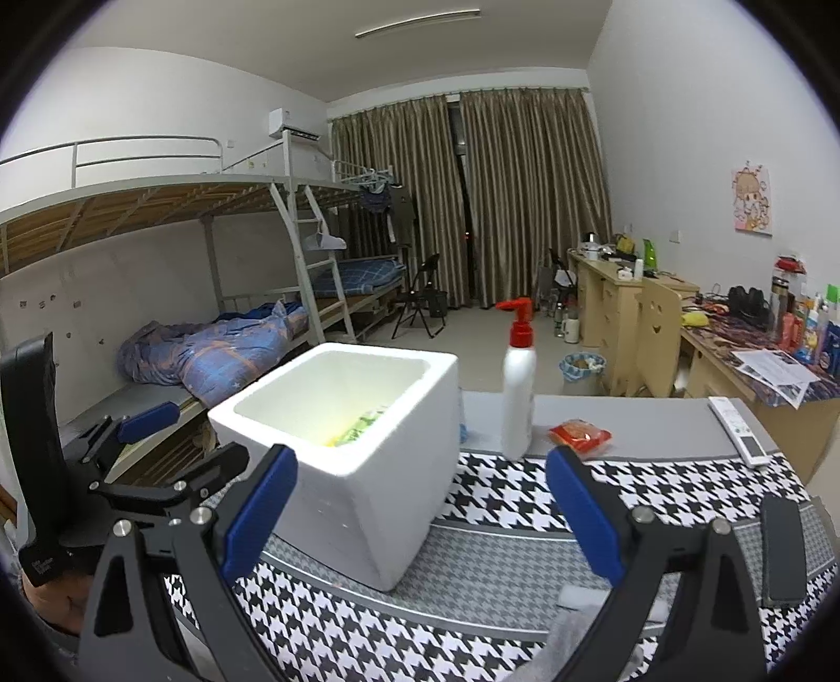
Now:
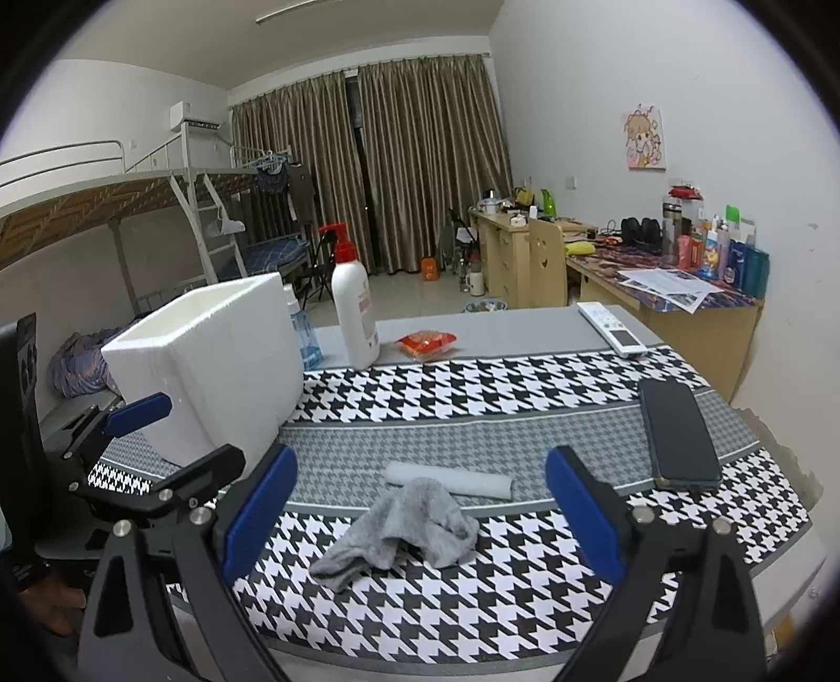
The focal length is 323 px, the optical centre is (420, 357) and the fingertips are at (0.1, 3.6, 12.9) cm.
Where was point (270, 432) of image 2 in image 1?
[422, 535]
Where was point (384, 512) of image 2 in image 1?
[561, 641]
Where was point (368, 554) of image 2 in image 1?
out of view
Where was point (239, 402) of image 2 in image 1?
[406, 513]
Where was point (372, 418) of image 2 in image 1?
[534, 527]
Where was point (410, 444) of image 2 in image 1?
[576, 561]
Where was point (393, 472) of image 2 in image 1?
[566, 596]
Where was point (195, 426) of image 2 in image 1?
[359, 549]
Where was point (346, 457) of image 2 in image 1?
[511, 572]
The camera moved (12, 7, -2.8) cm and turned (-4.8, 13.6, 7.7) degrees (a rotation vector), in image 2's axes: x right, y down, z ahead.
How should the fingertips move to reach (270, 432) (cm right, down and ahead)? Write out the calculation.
Same point in image 1: (422, 535)
Lens distortion: too large to triangulate
Depth ≈ 31.8 cm
Right of the camera ≈ -16.4 cm
Down from the camera ≈ 8.2 cm
Offset = (right, down, depth) - fingertips = (-16.4, 8.2, 31.8) - (0.1, 3.6, 12.9) = (-16.5, 4.6, 18.9) cm
If I closed now, would that point be between the fingertips? no
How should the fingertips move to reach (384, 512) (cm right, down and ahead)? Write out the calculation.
Same point in image 1: (561, 641)
Lens distortion: too large to triangulate
Depth ≈ 22.3 cm
Right of the camera ≈ -2.8 cm
Down from the camera ≈ 11.7 cm
Offset = (right, down, depth) - fingertips = (-2.8, 11.7, 22.3) - (0.1, 3.6, 12.9) = (-2.9, 8.1, 9.4) cm
If I closed now, would that point be between the fingertips? no
